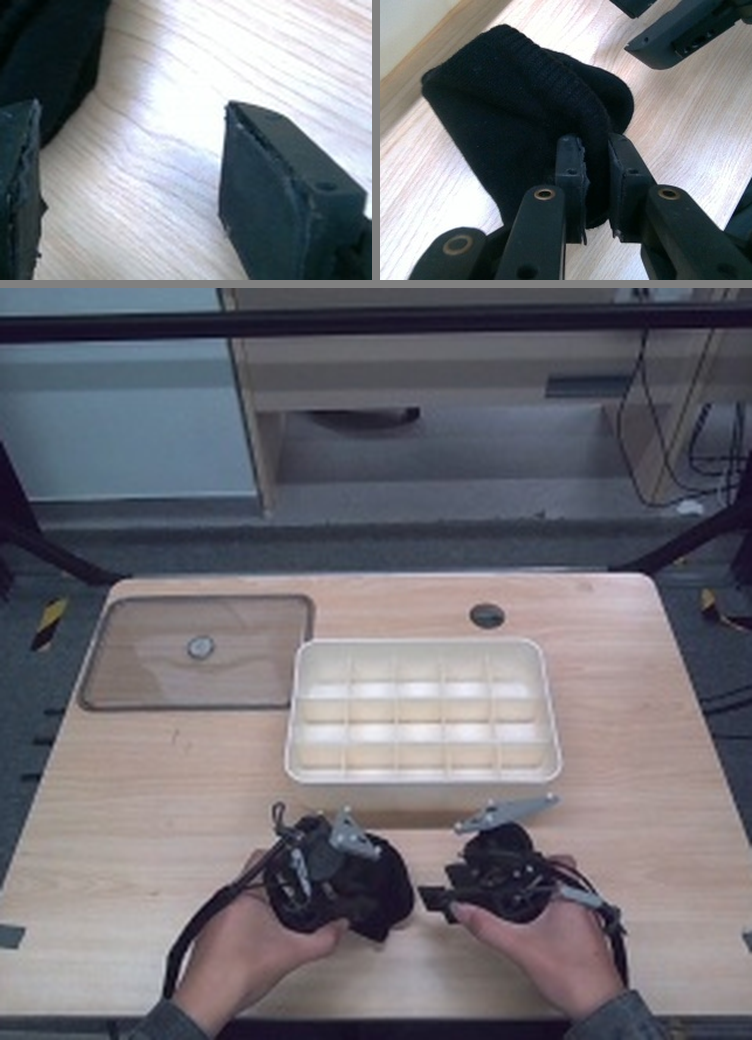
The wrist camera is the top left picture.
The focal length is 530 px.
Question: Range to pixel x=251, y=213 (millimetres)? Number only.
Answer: 94

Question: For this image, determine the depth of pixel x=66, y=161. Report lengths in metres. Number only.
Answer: 0.141

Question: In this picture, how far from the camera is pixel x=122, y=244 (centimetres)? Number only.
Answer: 13.3

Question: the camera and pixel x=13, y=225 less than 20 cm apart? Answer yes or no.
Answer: yes

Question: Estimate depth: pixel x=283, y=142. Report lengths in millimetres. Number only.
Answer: 89

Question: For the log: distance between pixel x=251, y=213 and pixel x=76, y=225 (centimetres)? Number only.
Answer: 5.8

